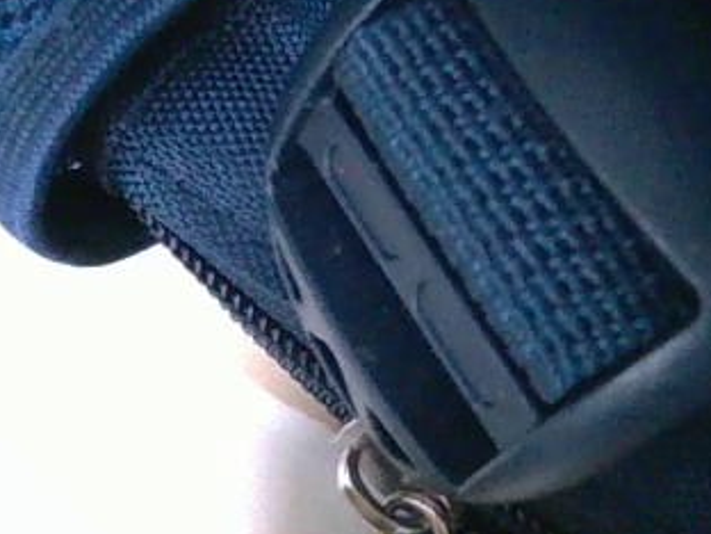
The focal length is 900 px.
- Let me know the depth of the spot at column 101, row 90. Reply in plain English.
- From where the picture was taken, the spot at column 101, row 90 is about 70 mm away.
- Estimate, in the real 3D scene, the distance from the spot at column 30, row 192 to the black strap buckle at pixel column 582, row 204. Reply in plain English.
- The distance of the spot at column 30, row 192 from the black strap buckle at pixel column 582, row 204 is about 46 mm.
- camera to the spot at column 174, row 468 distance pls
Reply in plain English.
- The distance from the camera to the spot at column 174, row 468 is 99 mm.
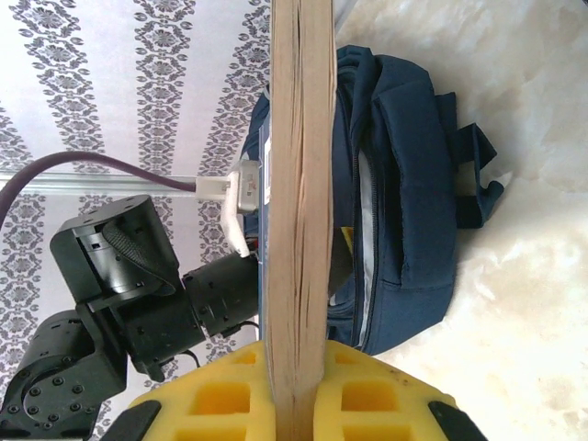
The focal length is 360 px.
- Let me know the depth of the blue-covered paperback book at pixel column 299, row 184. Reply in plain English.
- From where the picture was taken, the blue-covered paperback book at pixel column 299, row 184 is about 67 mm away.
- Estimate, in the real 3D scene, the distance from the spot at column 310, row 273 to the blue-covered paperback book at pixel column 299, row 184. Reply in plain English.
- The distance of the spot at column 310, row 273 from the blue-covered paperback book at pixel column 299, row 184 is about 17 mm.
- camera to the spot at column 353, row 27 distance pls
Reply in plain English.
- The distance from the camera to the spot at column 353, row 27 is 419 mm.
